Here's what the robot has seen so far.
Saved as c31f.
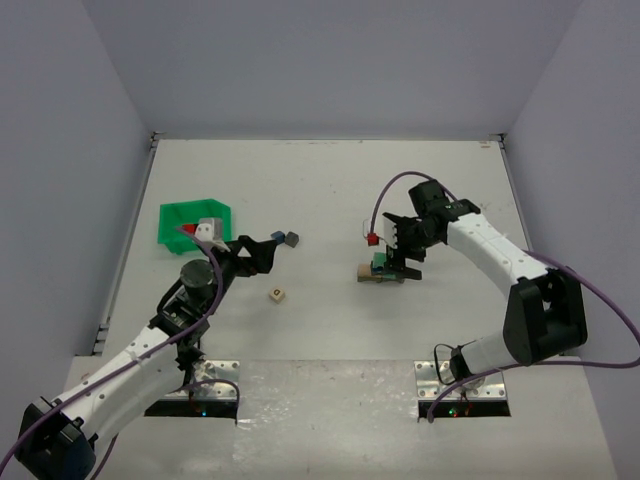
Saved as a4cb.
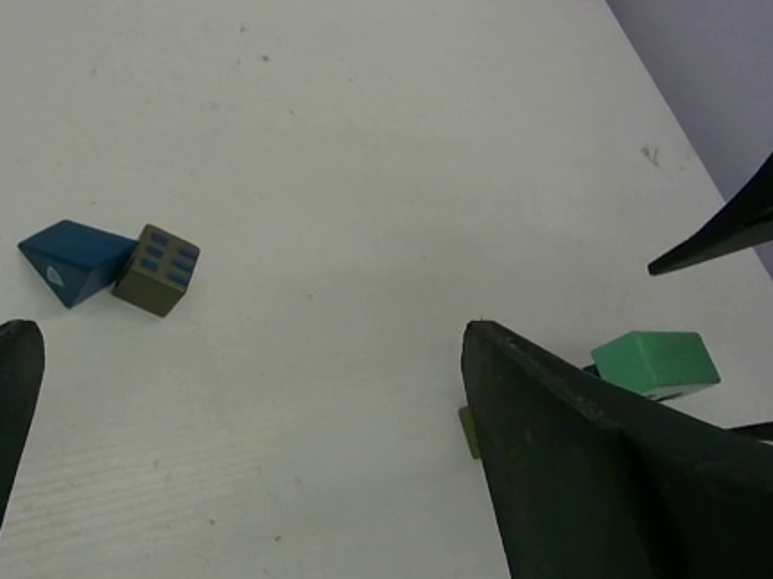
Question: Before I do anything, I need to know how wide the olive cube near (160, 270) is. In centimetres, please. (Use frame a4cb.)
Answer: 2.9 cm

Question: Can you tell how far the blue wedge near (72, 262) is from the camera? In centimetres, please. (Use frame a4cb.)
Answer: 30.8 cm

